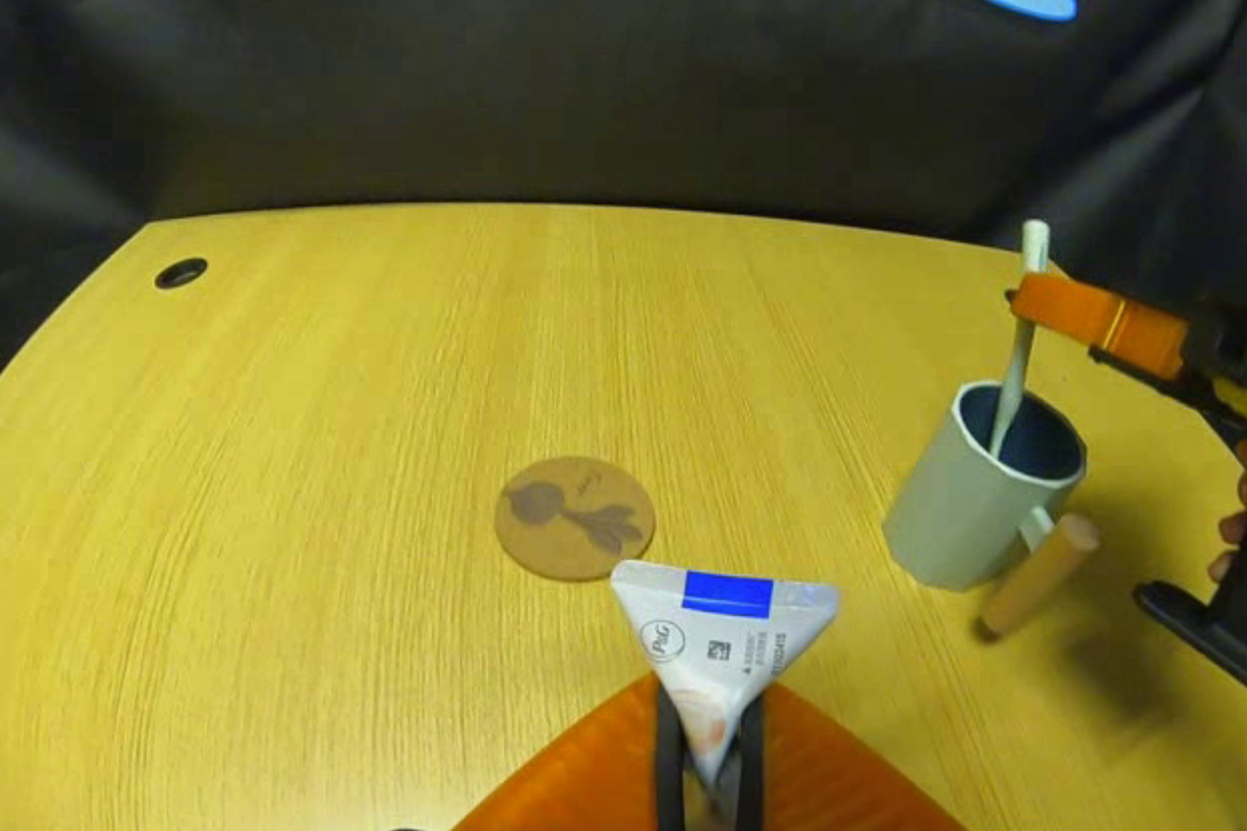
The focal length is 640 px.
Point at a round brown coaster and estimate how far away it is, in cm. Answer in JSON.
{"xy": [575, 506], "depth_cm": 32.5}
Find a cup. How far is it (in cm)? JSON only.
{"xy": [976, 500], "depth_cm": 27.6}
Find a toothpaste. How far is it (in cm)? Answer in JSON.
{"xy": [727, 627], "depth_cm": 13.4}
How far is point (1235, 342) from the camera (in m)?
0.156
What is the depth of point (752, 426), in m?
0.405
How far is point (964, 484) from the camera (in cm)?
27.8
